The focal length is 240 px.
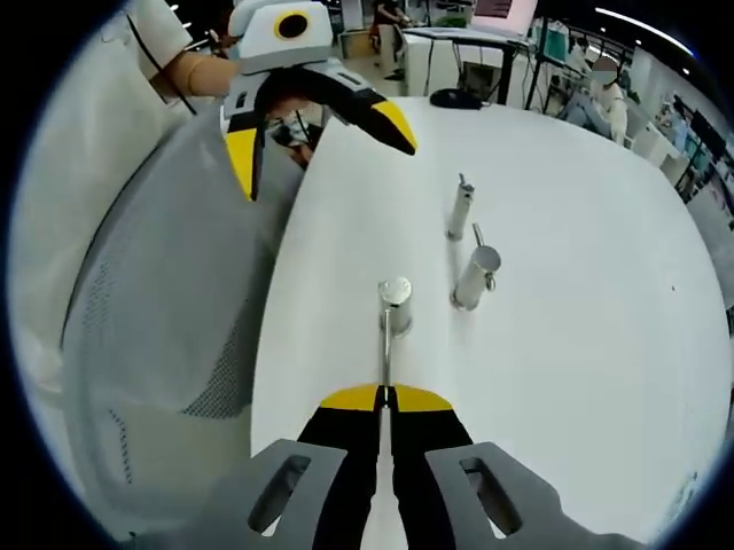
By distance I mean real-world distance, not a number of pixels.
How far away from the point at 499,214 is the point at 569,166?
23.6 centimetres

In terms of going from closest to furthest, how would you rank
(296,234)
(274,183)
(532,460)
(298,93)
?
(532,460) < (298,93) < (296,234) < (274,183)

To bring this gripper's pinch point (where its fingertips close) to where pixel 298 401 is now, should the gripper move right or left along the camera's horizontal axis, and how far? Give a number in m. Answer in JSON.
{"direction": "left", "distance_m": 0.067}

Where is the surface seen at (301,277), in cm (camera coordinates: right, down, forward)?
(-7.3, -0.1, 21.9)

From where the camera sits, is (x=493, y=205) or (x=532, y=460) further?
(x=493, y=205)

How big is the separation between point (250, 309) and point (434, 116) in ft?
1.429

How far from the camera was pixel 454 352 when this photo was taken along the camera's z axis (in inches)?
6.96

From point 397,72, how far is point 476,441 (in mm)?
3970

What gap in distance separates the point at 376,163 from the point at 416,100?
0.267 m

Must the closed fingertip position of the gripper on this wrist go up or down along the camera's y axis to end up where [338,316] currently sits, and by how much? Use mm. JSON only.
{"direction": "up", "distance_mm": 30}

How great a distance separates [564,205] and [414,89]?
2.032 meters

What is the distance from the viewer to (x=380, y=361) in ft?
0.584

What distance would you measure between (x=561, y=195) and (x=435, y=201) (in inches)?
7.69

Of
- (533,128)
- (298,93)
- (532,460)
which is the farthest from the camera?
(533,128)

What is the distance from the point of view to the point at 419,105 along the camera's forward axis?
0.394 meters

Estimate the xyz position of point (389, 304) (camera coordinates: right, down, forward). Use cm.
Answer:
(0.5, 1.4, 13.4)

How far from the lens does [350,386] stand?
0.558 feet

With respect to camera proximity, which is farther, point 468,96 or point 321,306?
point 468,96

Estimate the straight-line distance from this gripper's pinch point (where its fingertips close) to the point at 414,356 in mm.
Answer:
57

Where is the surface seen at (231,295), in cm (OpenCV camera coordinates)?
(-17.2, 1.9, 24.5)

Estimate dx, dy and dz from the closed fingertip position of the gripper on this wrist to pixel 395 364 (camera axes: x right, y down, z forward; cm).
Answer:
(0.8, 0.4, 5.1)

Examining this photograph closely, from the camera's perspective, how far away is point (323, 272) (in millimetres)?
221

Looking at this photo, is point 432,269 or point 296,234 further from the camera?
point 296,234

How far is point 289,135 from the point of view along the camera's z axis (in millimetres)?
757

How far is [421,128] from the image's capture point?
0.341 metres

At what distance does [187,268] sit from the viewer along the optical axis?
19.0 centimetres

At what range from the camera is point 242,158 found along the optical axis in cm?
11.3
